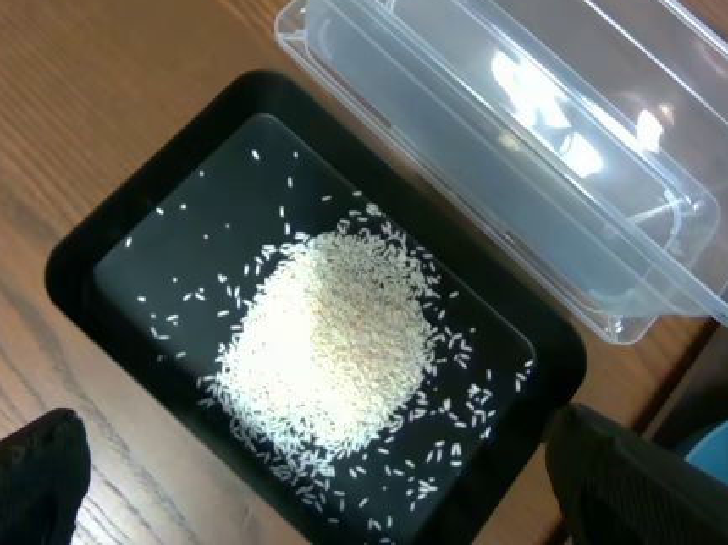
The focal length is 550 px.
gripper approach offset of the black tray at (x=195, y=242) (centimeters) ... 23.7
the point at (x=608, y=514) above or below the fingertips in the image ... below
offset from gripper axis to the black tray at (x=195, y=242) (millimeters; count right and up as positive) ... [-74, -80]
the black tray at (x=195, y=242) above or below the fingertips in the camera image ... above
